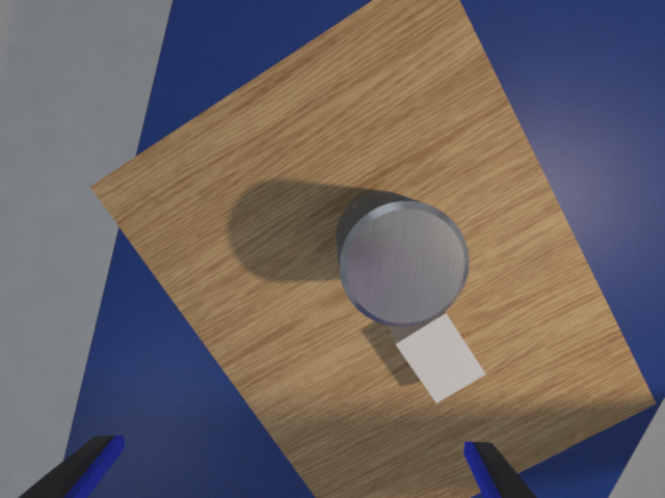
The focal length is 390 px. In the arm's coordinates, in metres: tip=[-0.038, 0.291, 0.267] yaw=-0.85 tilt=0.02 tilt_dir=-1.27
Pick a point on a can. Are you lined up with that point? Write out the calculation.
Can: at (400, 258)
Where the gripper would land: (317, 259)
Gap right in the image: about 0.049 m
Gap up in the image: about 0.027 m
Image right, in the arm's axes = (cos(yaw), sin(yaw)) = (cos(-0.85), sin(-0.85)) = (0.660, -0.751)
Image up, in the arm's axes = (-sin(yaw), cos(yaw)) = (0.751, 0.660)
Move = gap right * image right + gap up * image up = 0.049 * (0.660, -0.751) + 0.027 * (0.751, 0.660) = (0.053, -0.019) m
Goal = tip + move = (-0.038, 0.291) + (0.053, -0.019) = (0.015, 0.272) m
Distance to move = sqrt(0.053^2 + (-0.019)^2) = 0.056 m
Lined up (within 0.02 m)? 0.056 >= 0.02, so no
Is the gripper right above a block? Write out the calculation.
Block: at (437, 356)
Where the gripper would land: (317, 259)
Gap right in the image: about 0.097 m
Gap up in the image: about -0.069 m
Image right, in the arm's axes = (cos(yaw), sin(yaw)) = (cos(-0.85), sin(-0.85)) = (0.660, -0.751)
Image up, in the arm's axes = (-sin(yaw), cos(yaw)) = (0.751, 0.660)
Move = gap right * image right + gap up * image up = 0.097 * (0.660, -0.751) + (-0.069) * (0.751, 0.660) = (0.012, -0.118) m
Goal = tip + move = (-0.038, 0.291) + (0.012, -0.118) = (-0.026, 0.173) m
Distance to move = sqrt(0.012^2 + (-0.118)^2) = 0.119 m
Lined up (within 0.02 m)? 0.119 >= 0.02, so no
